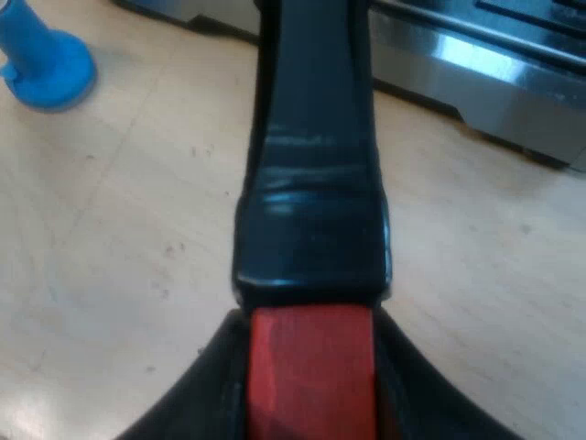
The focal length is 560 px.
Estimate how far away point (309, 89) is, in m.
0.10
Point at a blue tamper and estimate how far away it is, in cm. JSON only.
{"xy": [41, 60], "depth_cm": 31.0}
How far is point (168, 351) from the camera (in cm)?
29.2
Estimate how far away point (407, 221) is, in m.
0.31
